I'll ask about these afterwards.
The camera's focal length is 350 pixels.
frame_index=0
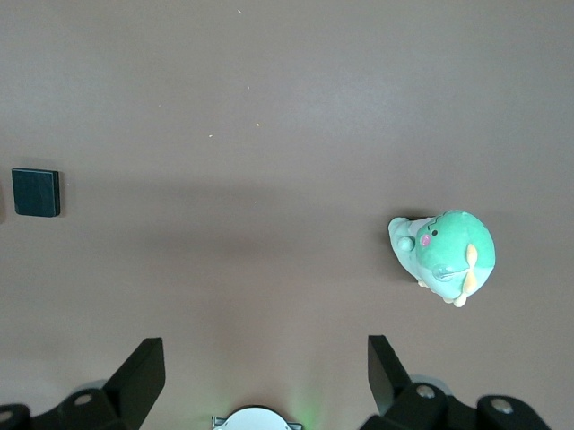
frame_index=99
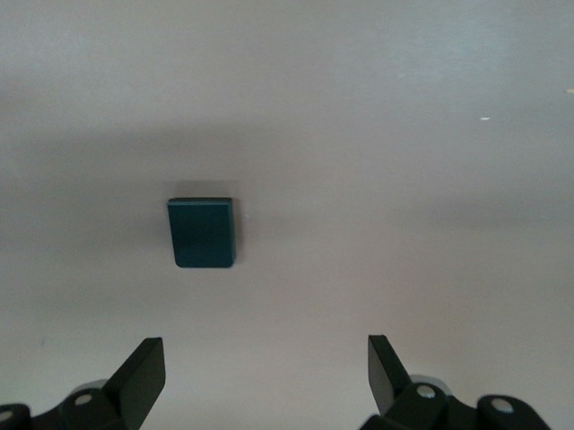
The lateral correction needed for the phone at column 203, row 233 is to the left.
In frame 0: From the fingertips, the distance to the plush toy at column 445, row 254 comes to 362mm.
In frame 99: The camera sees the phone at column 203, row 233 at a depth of 393mm.
